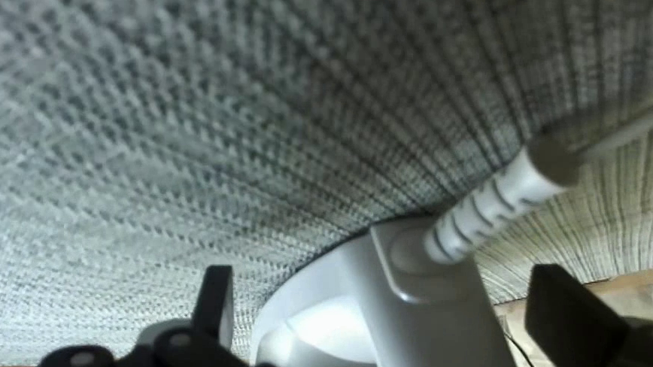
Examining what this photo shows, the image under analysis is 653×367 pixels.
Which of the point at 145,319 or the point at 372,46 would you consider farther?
the point at 145,319

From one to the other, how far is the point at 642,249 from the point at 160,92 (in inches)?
10.39

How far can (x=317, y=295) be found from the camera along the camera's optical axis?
0.18 m

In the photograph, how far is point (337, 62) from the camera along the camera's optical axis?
85 millimetres

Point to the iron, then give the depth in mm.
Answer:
(396, 330), 151 mm

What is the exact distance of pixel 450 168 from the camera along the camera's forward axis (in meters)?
0.13

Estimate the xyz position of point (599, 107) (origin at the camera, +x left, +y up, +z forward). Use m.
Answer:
(-0.056, 0.015, 0.120)

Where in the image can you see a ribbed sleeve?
(492,205)

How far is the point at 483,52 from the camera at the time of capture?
92 millimetres

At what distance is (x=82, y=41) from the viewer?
69mm

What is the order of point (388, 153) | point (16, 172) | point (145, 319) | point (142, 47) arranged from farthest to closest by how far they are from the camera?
point (145, 319) → point (388, 153) → point (16, 172) → point (142, 47)

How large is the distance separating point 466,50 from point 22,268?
119 millimetres

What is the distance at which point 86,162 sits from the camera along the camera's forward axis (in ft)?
0.31

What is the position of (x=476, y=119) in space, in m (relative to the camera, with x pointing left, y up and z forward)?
(-0.029, 0.012, 0.113)

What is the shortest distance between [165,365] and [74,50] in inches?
2.48

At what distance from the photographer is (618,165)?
0.504 feet

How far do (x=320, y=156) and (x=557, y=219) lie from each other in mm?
116

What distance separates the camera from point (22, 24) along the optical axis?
6.5 centimetres

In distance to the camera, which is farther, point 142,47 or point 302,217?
point 302,217
